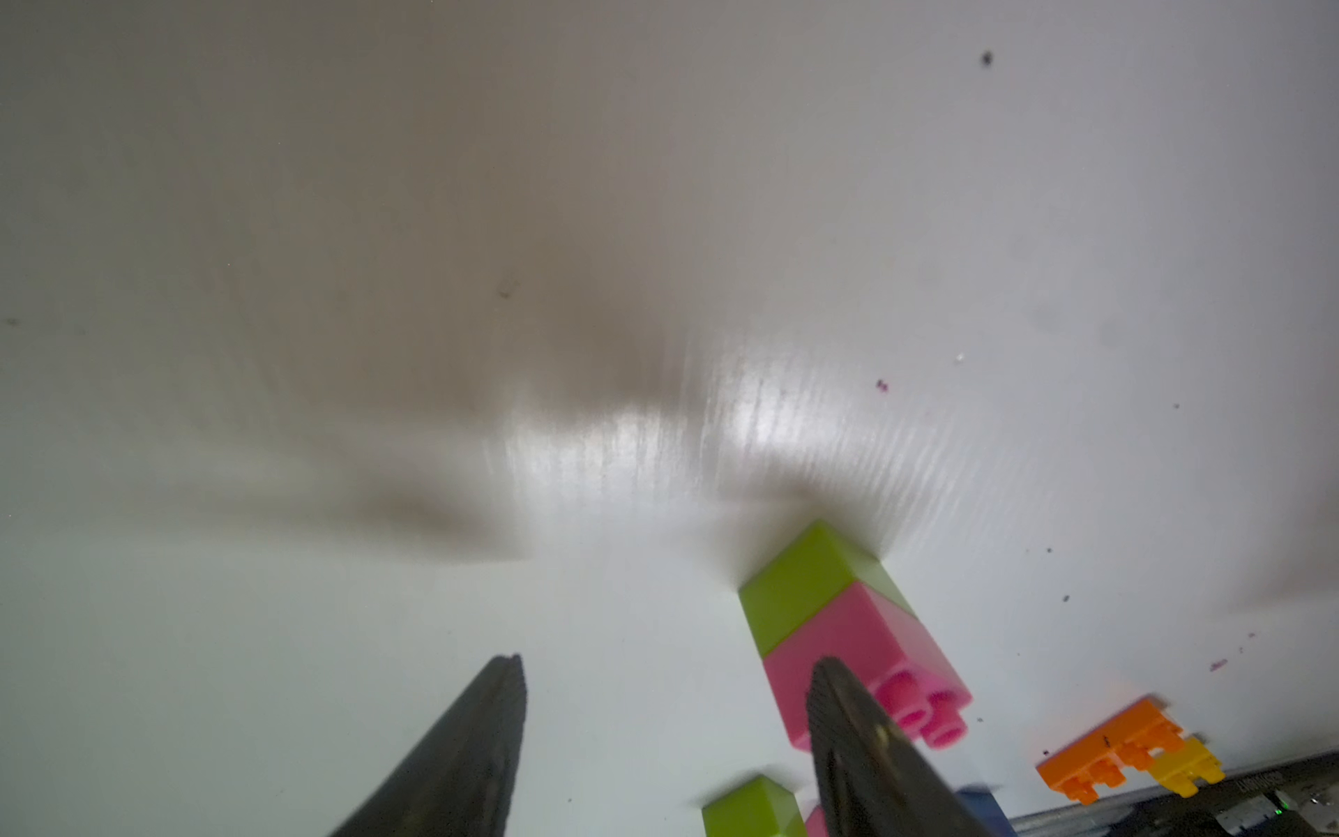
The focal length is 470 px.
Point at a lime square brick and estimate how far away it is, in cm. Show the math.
Location: (755, 812)
Opposite edges: (706, 806), (797, 806)
Span in pixels = 797 - 706 = 91 px
Real span: about 3.8 cm
Distance = focal length * real span / span in pixels = 470 * 3.8 / 91 = 19.6 cm
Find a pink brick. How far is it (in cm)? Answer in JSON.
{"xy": [862, 632], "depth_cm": 10.0}
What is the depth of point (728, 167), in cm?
7.6
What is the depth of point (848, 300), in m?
0.09
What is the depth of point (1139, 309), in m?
0.10
